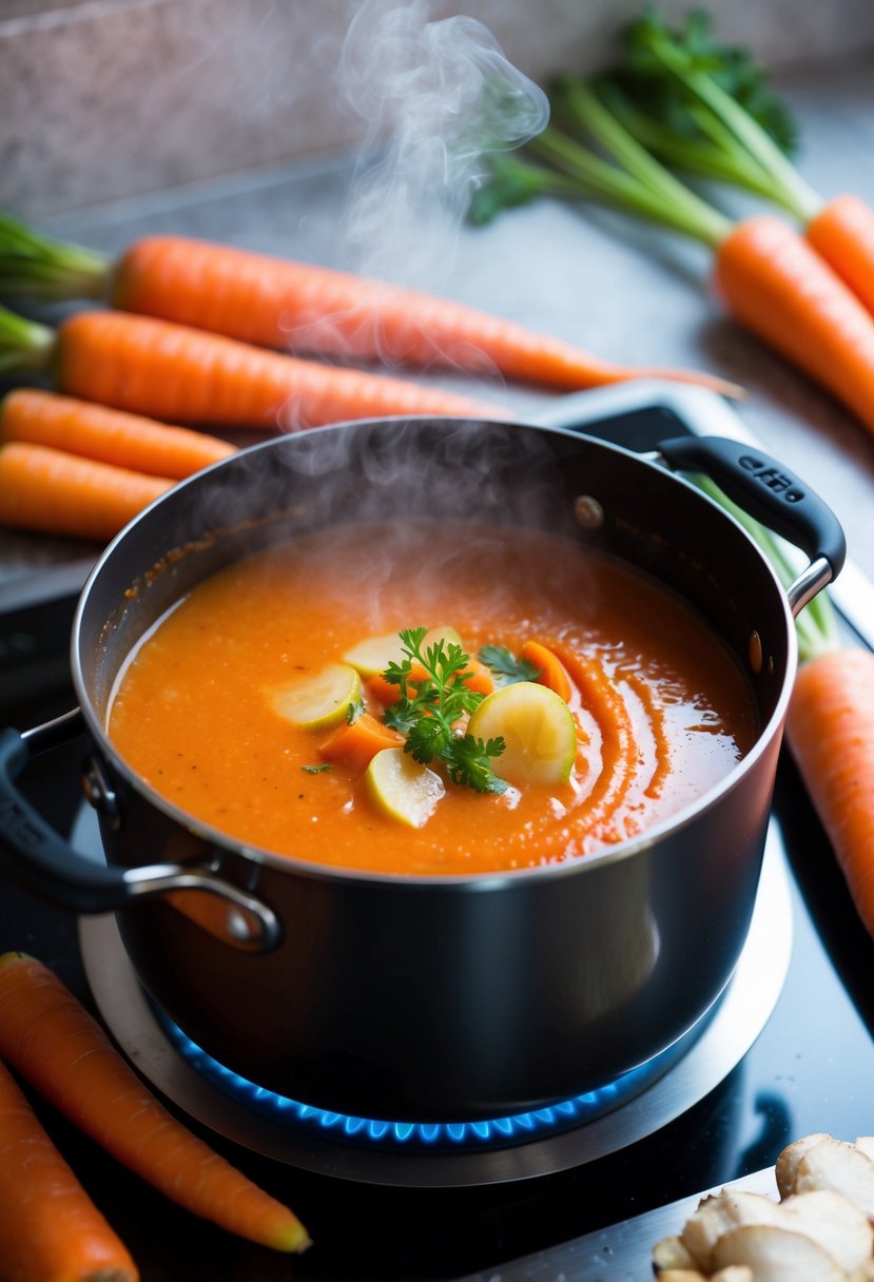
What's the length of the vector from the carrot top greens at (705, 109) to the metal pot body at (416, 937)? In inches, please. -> approx. 23.8 inches
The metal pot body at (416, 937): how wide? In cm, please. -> approx. 18.8 centimetres
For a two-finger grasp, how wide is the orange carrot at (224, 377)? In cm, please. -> approx. 3.6 centimetres
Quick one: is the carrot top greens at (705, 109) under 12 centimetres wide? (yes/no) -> yes
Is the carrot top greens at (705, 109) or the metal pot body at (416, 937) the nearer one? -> the metal pot body
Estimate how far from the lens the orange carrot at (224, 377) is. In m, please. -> approx. 0.877 metres
